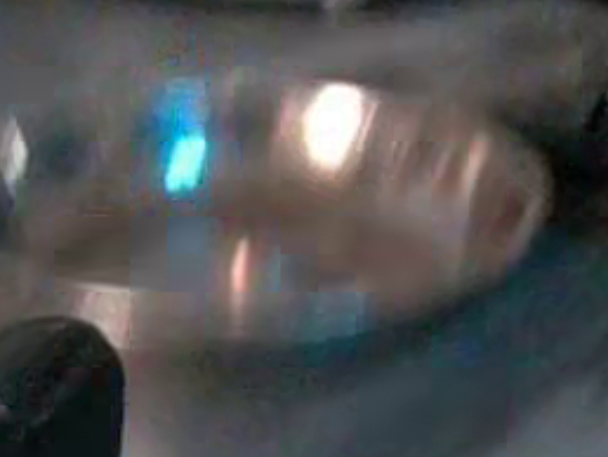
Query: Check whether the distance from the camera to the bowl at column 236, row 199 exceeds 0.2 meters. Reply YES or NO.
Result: YES
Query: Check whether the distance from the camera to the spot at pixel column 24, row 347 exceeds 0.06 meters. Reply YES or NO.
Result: YES
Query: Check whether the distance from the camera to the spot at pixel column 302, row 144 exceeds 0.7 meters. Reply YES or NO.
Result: NO
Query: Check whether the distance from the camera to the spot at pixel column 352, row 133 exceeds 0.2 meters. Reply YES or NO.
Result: YES
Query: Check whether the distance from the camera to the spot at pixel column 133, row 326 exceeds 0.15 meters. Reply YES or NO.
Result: YES
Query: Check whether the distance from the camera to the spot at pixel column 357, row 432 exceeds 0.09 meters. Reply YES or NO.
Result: YES
